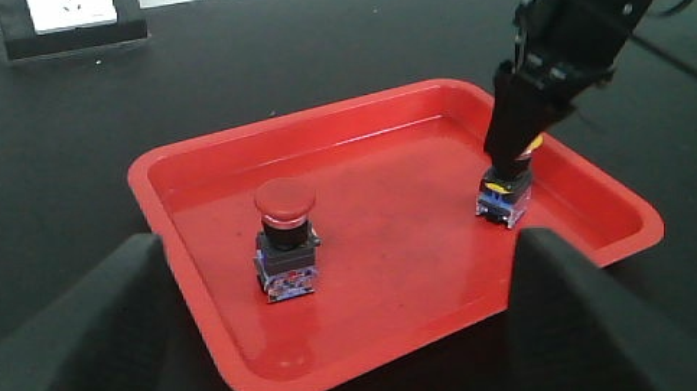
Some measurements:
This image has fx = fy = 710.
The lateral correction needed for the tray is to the right.
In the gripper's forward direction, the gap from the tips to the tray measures 12.4 inches.
